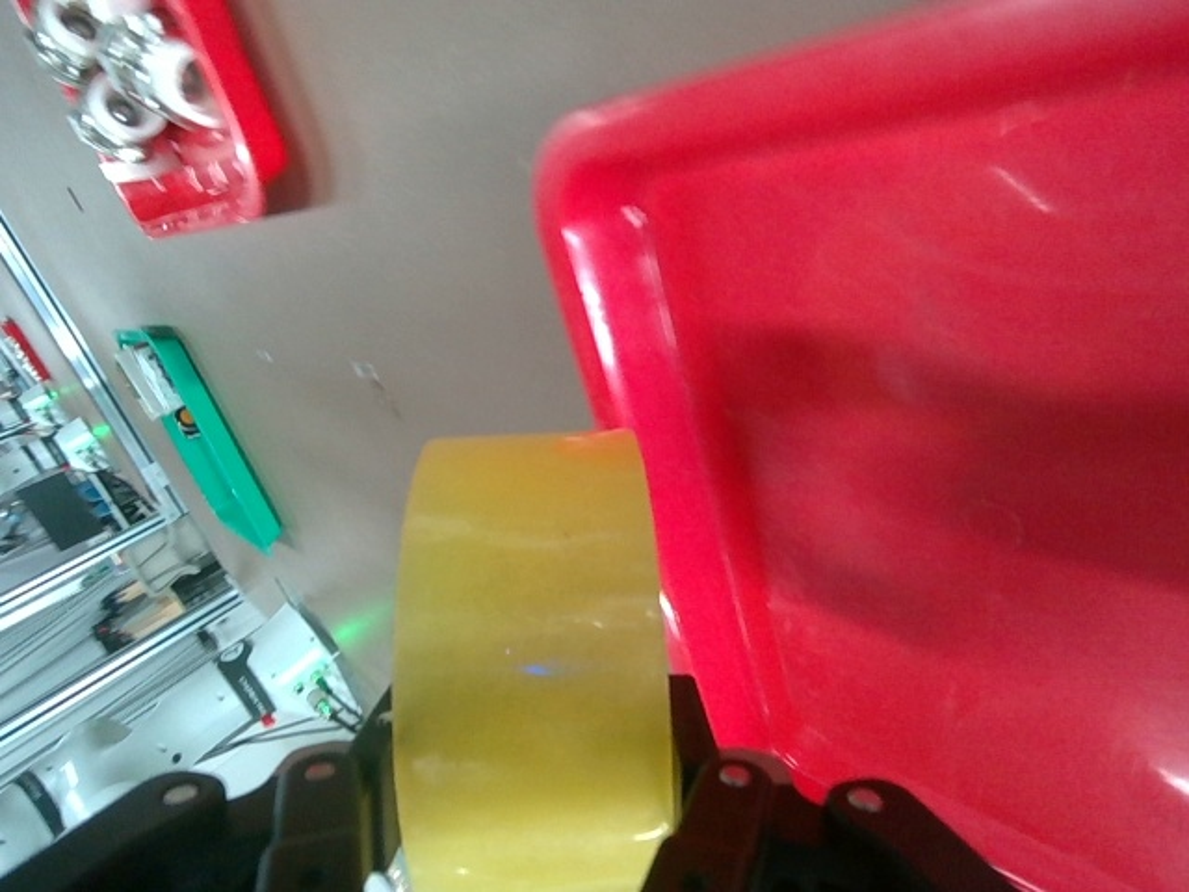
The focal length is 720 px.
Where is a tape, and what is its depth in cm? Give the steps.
Pixel: (530, 634)
Opposite edges: (393, 670), (666, 660)
Apparent size = √((666 − 393)² + (670 − 660)²) = 273 px
Actual size ≈ 5.0 cm
Distance = focal length × actual size ÷ apparent size = 720 × 5.0 ÷ 273 = 13.2 cm
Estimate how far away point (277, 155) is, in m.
0.410
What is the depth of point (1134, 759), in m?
0.220
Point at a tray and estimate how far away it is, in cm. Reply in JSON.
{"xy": [927, 372], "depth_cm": 20.6}
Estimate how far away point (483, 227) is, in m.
0.324
